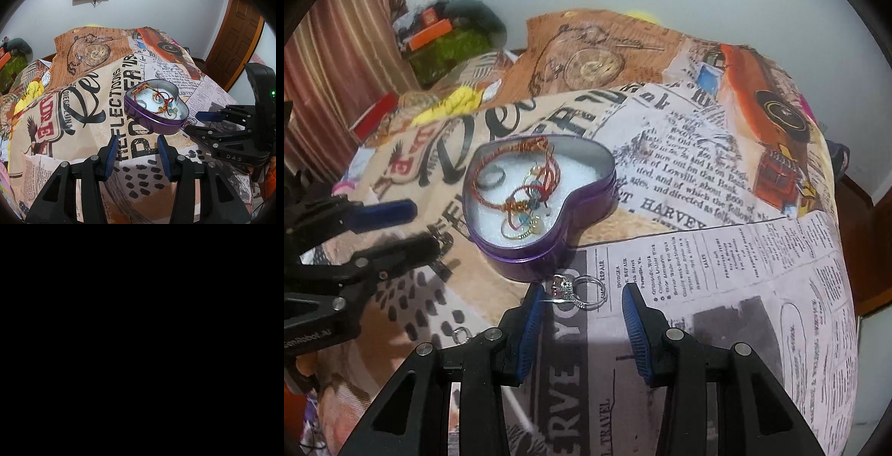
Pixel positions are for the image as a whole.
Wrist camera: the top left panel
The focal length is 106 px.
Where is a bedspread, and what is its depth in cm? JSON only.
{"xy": [86, 112], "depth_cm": 18.6}
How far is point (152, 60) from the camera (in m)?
0.349
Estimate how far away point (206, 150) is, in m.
0.136
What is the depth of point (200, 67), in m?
1.631
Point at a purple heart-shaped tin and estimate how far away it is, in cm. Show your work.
Pixel: (152, 124)
Endpoints: (129, 88), (185, 121)
Size in the image = sqrt((185 - 129)**2 + (121 - 88)**2) = 65 px
Real size ~ 9.9 cm
Depth = focal length * real size / size in the image = 106 * 9.9 / 65 = 16.1 cm
